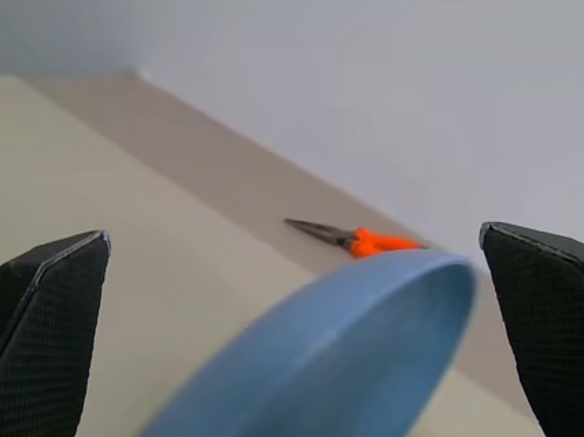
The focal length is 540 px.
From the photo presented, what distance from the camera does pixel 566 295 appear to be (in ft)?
0.26

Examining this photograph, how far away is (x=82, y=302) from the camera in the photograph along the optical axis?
0.09 m

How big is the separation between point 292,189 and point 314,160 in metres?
0.05

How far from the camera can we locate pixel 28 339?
0.211 ft

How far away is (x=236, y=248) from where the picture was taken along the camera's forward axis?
1.587ft

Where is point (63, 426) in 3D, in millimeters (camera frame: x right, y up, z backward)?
(-33, -30, -75)

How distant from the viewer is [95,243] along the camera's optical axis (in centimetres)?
9.3

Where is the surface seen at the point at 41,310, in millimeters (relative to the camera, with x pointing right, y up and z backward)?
(-33, -12, -69)

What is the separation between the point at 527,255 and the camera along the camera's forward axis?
9.0cm

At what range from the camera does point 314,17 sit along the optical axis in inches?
24.73

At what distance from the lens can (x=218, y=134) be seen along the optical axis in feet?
2.34

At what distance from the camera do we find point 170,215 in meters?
0.50

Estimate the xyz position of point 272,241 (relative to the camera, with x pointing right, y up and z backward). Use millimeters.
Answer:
(-20, -22, -515)
